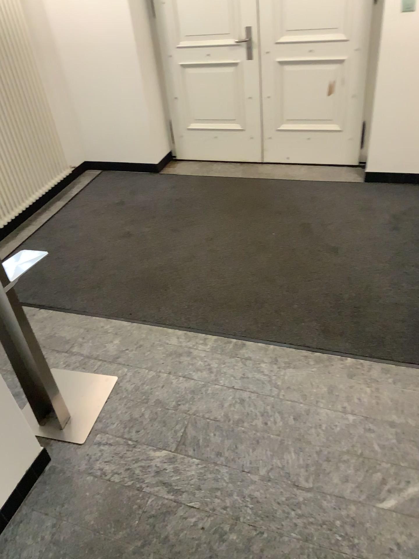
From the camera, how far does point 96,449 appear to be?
2090mm

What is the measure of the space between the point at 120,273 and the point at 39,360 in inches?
45.3

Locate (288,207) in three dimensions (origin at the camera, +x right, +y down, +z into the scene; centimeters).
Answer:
(63, -52, 368)

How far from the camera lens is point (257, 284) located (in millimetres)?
2941

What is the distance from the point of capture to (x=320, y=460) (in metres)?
1.94

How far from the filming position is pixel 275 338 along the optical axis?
2.55 metres

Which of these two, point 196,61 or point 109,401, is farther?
point 196,61

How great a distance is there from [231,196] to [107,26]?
1.72 metres

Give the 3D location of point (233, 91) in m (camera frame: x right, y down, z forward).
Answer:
(0.22, -1.60, 4.08)

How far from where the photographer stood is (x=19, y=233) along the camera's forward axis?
3732 millimetres

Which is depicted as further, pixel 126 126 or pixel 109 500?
pixel 126 126

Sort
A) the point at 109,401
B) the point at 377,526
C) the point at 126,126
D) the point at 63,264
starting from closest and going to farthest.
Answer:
the point at 377,526
the point at 109,401
the point at 63,264
the point at 126,126

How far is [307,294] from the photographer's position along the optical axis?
2.80 m

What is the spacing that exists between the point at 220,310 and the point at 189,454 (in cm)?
95

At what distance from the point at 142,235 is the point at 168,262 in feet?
1.47

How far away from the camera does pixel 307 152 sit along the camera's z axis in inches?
165

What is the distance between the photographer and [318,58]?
3.69 meters

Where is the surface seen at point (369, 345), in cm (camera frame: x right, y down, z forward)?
(84, 37, 242)

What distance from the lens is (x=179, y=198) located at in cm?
398

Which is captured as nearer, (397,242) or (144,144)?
(397,242)

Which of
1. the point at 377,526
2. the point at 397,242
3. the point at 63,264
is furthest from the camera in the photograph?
the point at 63,264

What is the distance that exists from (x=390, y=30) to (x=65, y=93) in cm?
272

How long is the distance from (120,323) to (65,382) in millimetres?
493
